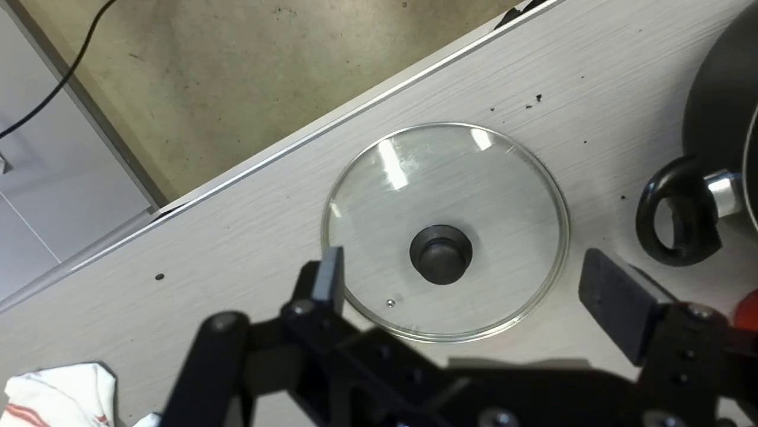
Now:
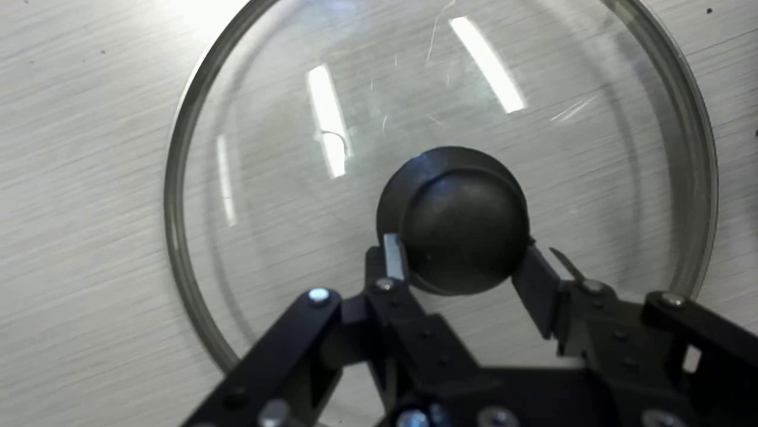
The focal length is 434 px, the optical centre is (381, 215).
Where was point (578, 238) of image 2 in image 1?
[526, 256]
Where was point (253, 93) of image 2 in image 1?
[356, 206]
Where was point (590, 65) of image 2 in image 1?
[522, 175]
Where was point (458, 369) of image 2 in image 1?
on the gripper
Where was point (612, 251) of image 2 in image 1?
[545, 261]
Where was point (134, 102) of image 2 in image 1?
[304, 216]
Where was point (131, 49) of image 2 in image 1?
[300, 194]
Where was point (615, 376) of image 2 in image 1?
on the gripper
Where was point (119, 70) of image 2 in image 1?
[296, 203]
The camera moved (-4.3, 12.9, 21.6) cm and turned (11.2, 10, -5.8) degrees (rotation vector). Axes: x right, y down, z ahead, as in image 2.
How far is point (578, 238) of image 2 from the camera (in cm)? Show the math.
Same point in image 1: (526, 256)
Lens distortion: small
Corrected for the turn = (526, 256) rotated by (-11.2, -10, 5.8) degrees = (441, 352)
Shift in x = 441 − 578 = -137 px
Pixels from centre = 441 − 381 = 60 px
Depth = (focal length × move right − pixels from centre × move ahead) ÷ shift = (434 × (-4.3) − 60 × 21.6) ÷ (-137) = (-1866.2 − 1296) ÷ (-137) = -3162.2 ÷ (-137) = 23.1 cm
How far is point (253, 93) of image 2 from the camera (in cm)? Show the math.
Same point in image 1: (356, 206)
Lens distortion: small
Corrected for the turn = (356, 206) rotated by (-11.2, -10, 5.8) degrees = (274, 286)
Shift in y = 286 − 93 = 193 px
Pixels from centre = 286 − 215 = 71 px
Depth = (focal length × move down − pixels from centre × move ahead) ÷ shift = (434 × 12.9 − 71 × 21.6) ÷ 193 = (5598.6 − 1533.6) ÷ 193 = 4065 ÷ 193 = 21.1 cm
